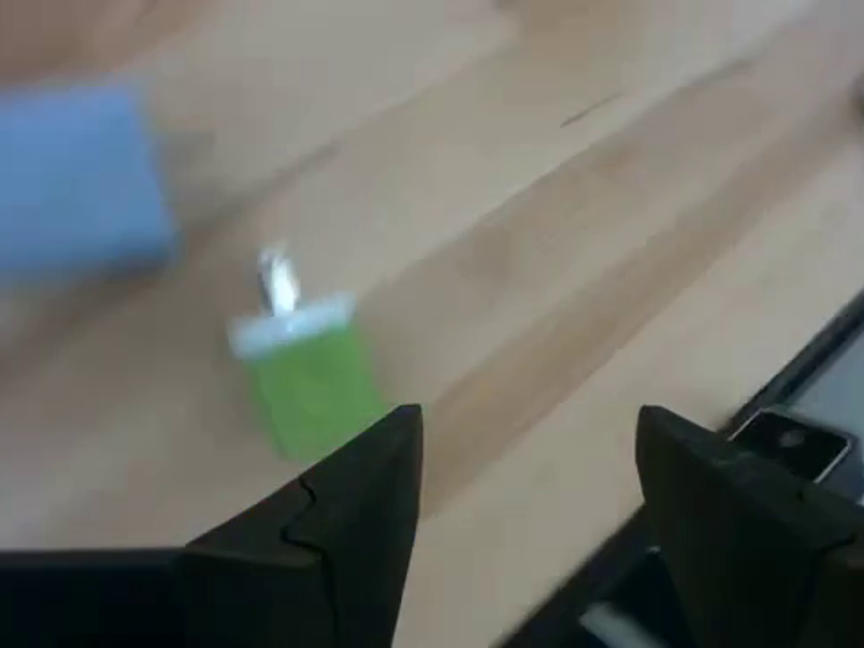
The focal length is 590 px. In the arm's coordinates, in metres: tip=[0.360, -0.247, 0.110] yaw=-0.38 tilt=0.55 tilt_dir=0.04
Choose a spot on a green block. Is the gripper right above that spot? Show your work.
Green block: pixel (308, 369)
Where the gripper would land: (367, 355)
Gap right in the picture ≈ -0.026 m
Gap up in the picture ≈ 0.003 m
Picture right, in the arm's axes = (cos(yaw), sin(yaw)) = (cos(-0.38), sin(-0.38)) = (0.929, -0.371)
Picture up, in the arm's axes = (-sin(yaw), cos(yaw)) = (0.371, 0.929)
Move = gap right * picture right + gap up * picture up = -0.026 * (0.929, -0.371) + 0.003 * (0.371, 0.929) = (-0.023, 0.012) m
Goal = tip + move = (0.360, -0.247) + (-0.023, 0.012) = (0.337, -0.235) m
Length of the move = sqrt((-0.023)^2 + 0.012^2) = 0.026 m
Lined up (within 0.02 m)? 0.026 >= 0.02, so no
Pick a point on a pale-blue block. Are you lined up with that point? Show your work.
Pale-blue block: pixel (42, 159)
Where the gripper would land: (367, 355)
Gap right in the picture ≈ -0.081 m
Gap up in the picture ≈ 0.056 m
Picture right, in the arm's axes = (cos(yaw), sin(yaw)) = (cos(-0.38), sin(-0.38)) = (0.929, -0.371)
Picture up, in the arm's axes = (-sin(yaw), cos(yaw)) = (0.371, 0.929)
Move = gap right * picture right + gap up * picture up = -0.081 * (0.929, -0.371) + 0.056 * (0.371, 0.929) = (-0.054, 0.082) m
Goal = tip + move = (0.360, -0.247) + (-0.054, 0.082) = (0.306, -0.165) m
Length of the move = sqrt((-0.054)^2 + 0.082^2) = 0.098 m
Lined up (within 0.02 m)? 0.098 >= 0.02, so no
